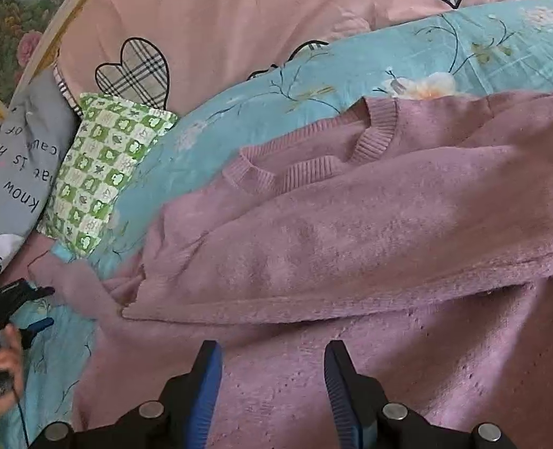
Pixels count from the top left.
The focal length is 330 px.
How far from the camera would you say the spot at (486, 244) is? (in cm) It's about 17.2 centimeters away.
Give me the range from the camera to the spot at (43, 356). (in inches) Its depth is about 15.7 inches.
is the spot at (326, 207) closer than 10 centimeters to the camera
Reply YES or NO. NO
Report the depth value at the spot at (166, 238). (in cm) The spot at (166, 238) sits about 35.5 centimeters away.
